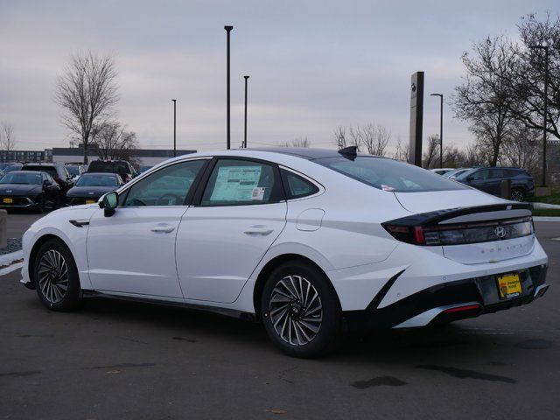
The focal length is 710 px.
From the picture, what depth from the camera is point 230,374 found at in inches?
200

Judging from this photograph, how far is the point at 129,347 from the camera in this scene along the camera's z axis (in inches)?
231

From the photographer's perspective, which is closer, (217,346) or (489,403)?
(489,403)

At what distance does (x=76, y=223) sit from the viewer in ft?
23.2

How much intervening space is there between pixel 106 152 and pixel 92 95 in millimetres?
25021

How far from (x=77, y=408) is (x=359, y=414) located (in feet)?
5.61

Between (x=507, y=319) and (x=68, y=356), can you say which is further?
(x=507, y=319)

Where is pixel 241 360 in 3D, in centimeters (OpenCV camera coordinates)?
(-30, 116, 550)

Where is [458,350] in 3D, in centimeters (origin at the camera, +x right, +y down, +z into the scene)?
(144, 114, 578)

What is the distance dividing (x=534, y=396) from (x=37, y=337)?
4.10 metres

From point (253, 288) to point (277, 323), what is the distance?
1.13ft

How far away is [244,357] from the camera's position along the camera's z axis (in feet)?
18.3

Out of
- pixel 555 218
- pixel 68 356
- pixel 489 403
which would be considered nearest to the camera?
pixel 489 403

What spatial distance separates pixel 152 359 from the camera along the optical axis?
551 centimetres

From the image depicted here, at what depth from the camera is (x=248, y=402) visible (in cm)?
446

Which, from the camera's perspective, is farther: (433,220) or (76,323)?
(76,323)

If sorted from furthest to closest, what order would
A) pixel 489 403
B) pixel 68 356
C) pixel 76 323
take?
pixel 76 323, pixel 68 356, pixel 489 403

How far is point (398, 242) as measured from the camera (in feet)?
16.1

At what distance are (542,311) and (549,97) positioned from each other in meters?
29.3

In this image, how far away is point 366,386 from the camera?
480cm

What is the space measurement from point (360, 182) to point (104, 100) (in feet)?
156

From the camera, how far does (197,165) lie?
643 centimetres

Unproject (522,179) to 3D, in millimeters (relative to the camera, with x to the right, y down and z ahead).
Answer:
(10620, -1320, 31172)
